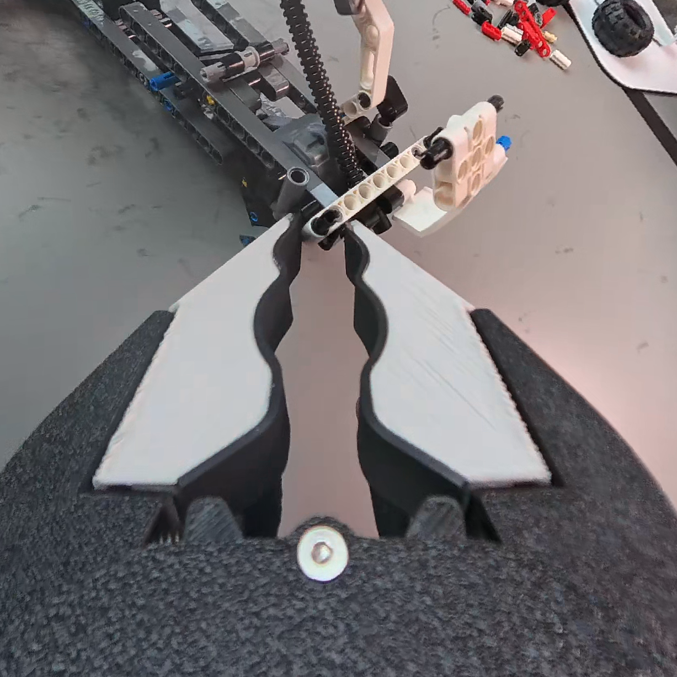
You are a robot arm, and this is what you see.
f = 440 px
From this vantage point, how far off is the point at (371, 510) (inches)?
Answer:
roughly 7.5 in
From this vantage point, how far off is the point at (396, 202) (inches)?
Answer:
roughly 6.1 in
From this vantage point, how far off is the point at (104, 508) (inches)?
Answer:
roughly 2.5 in
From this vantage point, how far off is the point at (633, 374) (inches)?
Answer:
roughly 10.8 in
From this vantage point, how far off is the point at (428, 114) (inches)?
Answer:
roughly 10.2 in
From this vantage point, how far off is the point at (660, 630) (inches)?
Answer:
roughly 2.2 in
